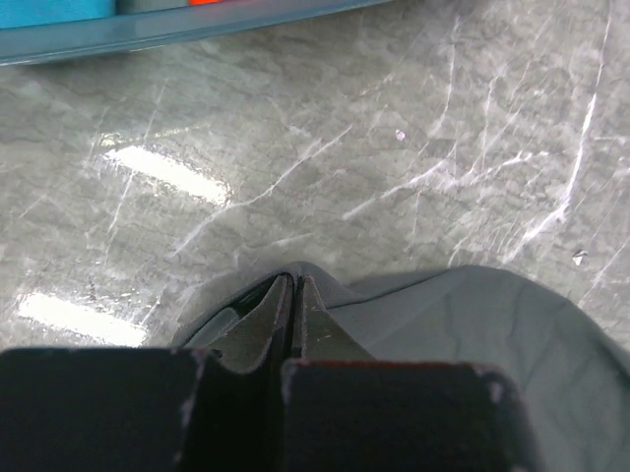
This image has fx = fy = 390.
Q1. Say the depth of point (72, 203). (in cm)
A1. roughly 19.8 cm

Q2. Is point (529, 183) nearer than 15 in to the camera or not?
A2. yep

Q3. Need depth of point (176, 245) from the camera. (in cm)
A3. roughly 21.3 cm

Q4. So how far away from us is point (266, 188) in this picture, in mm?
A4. roughly 226 mm

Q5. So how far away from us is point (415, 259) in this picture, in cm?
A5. roughly 25.5 cm

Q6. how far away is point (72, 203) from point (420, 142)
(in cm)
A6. roughly 20.8 cm

